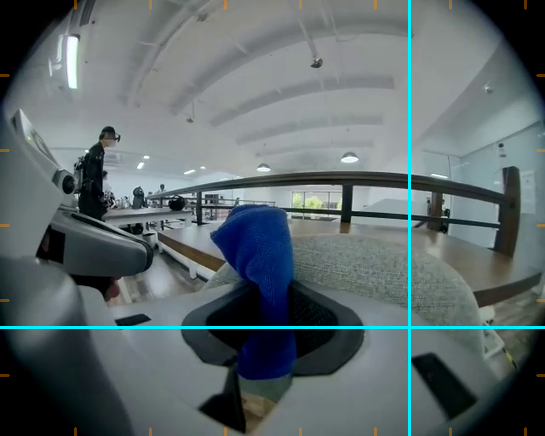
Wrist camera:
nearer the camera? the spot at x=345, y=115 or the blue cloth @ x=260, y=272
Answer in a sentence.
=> It's the blue cloth @ x=260, y=272.
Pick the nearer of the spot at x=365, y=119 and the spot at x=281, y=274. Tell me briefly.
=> The spot at x=281, y=274, I think.
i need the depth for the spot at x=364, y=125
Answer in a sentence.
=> Its depth is about 3.07 meters.
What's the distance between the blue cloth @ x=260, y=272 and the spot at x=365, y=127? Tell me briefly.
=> About 5.18 meters.
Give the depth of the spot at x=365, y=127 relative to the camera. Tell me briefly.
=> About 3.12 meters.
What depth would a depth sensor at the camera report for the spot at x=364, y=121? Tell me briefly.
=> Roughly 2.93 meters from the viewpoint.
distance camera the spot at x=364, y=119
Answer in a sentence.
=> It's roughly 2.86 meters from the lens.
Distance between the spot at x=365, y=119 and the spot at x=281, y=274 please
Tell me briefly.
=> About 4.95 meters, straight-line.
